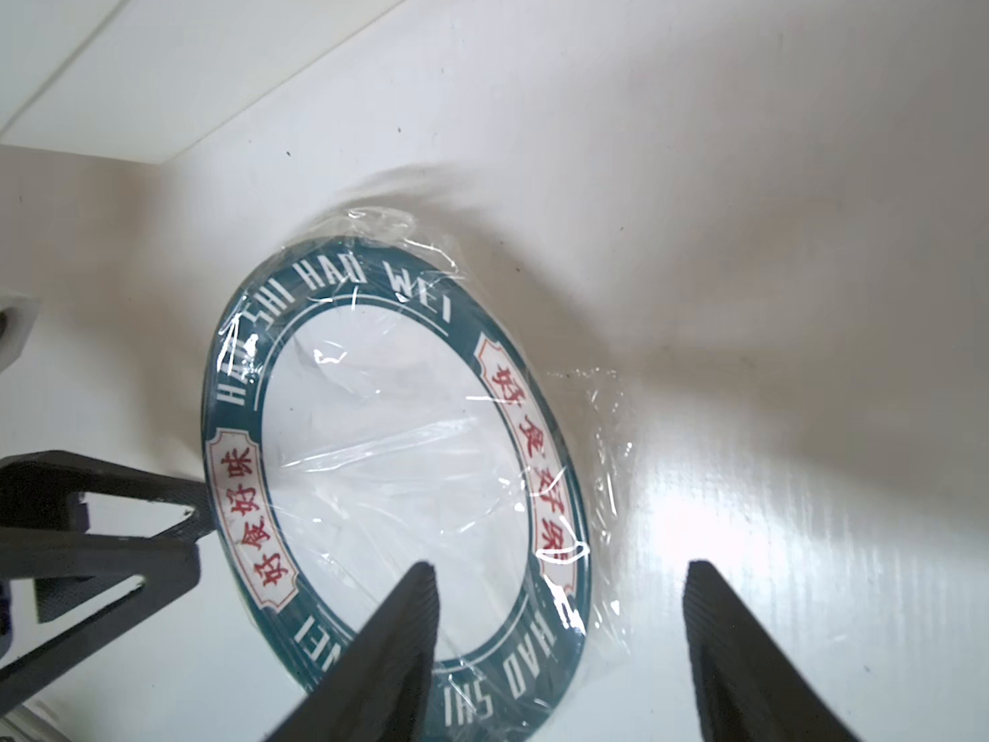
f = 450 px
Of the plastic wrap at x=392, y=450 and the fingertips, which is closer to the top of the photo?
the plastic wrap at x=392, y=450
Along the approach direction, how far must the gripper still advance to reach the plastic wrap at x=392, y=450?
0.069 m
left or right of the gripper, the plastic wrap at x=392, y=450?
left
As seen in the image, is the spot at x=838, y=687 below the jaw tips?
yes
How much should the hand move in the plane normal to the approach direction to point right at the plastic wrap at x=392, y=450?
left by 0.060 m, down by 0.023 m
